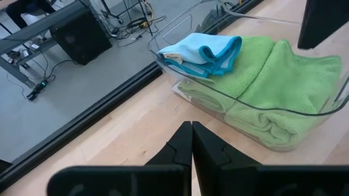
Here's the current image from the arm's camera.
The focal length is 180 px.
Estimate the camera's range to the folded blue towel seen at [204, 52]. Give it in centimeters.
25.1 cm
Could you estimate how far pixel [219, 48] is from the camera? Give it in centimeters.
26.4 cm
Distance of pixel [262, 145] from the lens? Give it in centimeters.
24.1 cm
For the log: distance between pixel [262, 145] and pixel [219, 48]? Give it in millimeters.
151 mm
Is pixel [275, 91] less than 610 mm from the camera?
Yes
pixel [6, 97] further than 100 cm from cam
Yes
